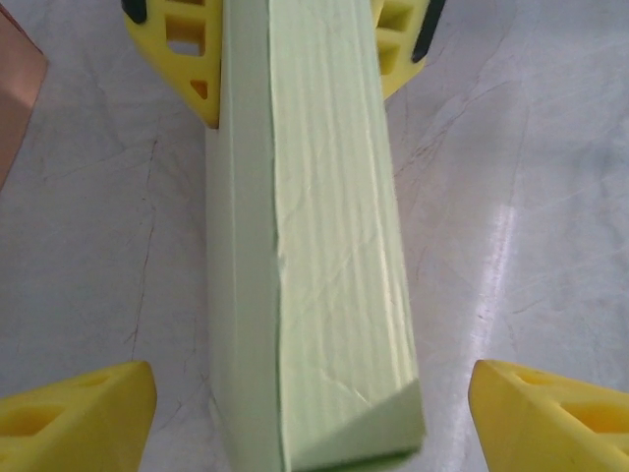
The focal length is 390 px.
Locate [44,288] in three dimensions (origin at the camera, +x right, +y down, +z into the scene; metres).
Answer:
(-0.127, 0.025, 0.183)

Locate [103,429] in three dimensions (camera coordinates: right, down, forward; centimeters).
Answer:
(-3.9, 3.6, 7.2)

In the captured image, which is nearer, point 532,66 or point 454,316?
point 454,316

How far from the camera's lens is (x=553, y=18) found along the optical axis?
224mm

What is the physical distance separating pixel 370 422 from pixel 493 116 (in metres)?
0.188

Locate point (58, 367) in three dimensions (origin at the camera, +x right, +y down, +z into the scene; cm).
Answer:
(-11.5, 6.0, 17.5)

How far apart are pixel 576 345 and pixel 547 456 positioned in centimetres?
14.9

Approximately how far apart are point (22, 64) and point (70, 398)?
0.640ft

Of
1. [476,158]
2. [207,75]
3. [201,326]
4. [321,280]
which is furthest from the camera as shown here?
[476,158]

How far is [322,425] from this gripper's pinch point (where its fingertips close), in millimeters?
15

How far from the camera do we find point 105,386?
7.6 centimetres

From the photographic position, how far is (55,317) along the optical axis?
18.0 cm

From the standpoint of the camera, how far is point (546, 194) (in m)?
0.200

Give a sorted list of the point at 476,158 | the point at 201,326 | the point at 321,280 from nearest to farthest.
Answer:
the point at 321,280 < the point at 201,326 < the point at 476,158

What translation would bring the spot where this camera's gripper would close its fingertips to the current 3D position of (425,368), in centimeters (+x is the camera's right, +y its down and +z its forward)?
(5.4, 2.6, 8.7)

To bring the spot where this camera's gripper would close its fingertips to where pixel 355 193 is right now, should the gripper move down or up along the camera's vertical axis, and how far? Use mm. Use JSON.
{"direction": "up", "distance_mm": 45}

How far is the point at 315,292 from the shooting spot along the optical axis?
7.6cm

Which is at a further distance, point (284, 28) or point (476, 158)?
point (476, 158)

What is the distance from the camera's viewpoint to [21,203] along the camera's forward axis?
0.629 ft

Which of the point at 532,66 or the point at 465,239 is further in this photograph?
the point at 532,66

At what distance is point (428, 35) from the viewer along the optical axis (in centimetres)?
12.3

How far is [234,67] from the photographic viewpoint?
99 millimetres

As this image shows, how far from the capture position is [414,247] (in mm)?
192

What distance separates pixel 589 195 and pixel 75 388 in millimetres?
236

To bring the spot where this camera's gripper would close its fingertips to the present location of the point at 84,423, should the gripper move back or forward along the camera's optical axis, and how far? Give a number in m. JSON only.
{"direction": "back", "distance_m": 0.027}

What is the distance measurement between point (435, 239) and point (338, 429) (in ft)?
0.441

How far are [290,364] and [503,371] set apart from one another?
0.046 metres
